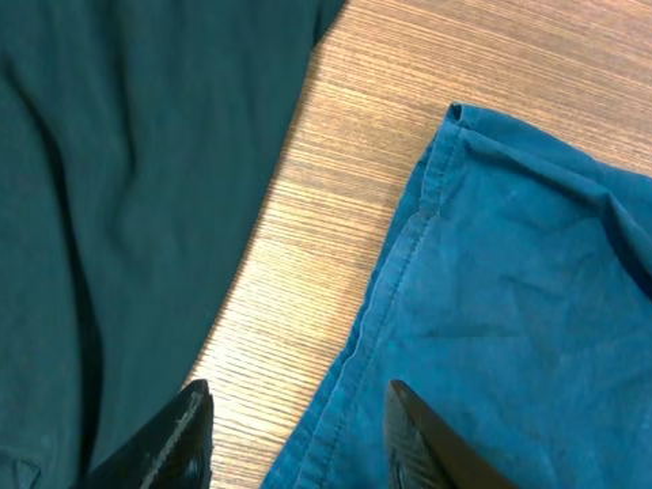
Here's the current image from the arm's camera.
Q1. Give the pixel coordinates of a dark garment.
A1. [45, 204]

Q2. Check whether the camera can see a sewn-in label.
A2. no

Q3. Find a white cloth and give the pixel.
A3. no white cloth in view

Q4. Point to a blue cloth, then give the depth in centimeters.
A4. [519, 299], 26.2 cm

